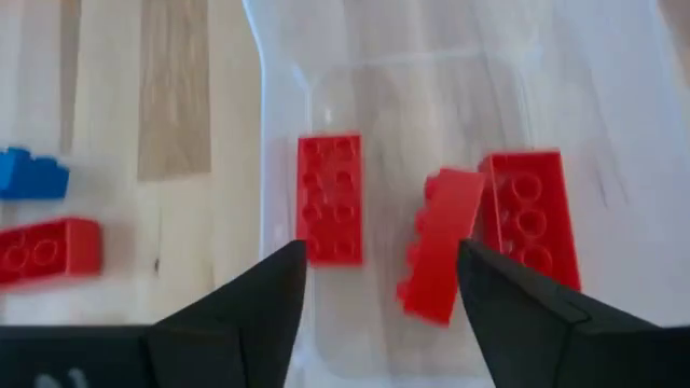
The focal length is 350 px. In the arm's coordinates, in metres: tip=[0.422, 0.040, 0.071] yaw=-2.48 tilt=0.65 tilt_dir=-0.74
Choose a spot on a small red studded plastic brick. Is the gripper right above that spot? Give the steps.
Small red studded plastic brick: at (329, 155)
Spot straight below the gripper: (388, 269)
Offset right in the picture ≈ -0.026 m
Offset up in the picture ≈ 0.051 m
Picture right, in the arm's axes = (cos(yaw), sin(yaw)) = (cos(-2.48), sin(-2.48)) = (-0.789, -0.614)
Picture up, in the arm's axes = (-sin(yaw), cos(yaw)) = (0.614, -0.789)
Move = offset right · picture right + offset up · picture up = -0.026 · (-0.789, -0.614) + 0.051 · (0.614, -0.789) = (0.052, -0.024) m
Goal = tip + move = (0.422, 0.040) + (0.052, -0.024) = (0.474, 0.016) m
Distance to move = √(0.052² + (-0.024)²) = 0.057 m
Lined up (within 0.02 m)? 0.057 ≥ 0.02, so no
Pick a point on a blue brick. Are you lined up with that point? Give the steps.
Blue brick: at (35, 178)
Spot straight below the gripper: (388, 269)
Offset right in the picture ≈ -0.191 m
Offset up in the picture ≈ 0.048 m
Picture right, in the arm's axes = (cos(yaw), sin(yaw)) = (cos(-2.48), sin(-2.48)) = (-0.789, -0.614)
Picture up, in the arm's axes = (-sin(yaw), cos(yaw)) = (0.614, -0.789)
Move = offset right · picture right + offset up · picture up = -0.191 · (-0.789, -0.614) + 0.048 · (0.614, -0.789) = (0.180, 0.079) m
Goal = tip + move = (0.422, 0.040) + (0.180, 0.079) = (0.602, 0.119) m
Distance to move = √(0.180² + 0.079²) = 0.197 m
Lined up (within 0.02 m)? 0.197 ≥ 0.02, so no
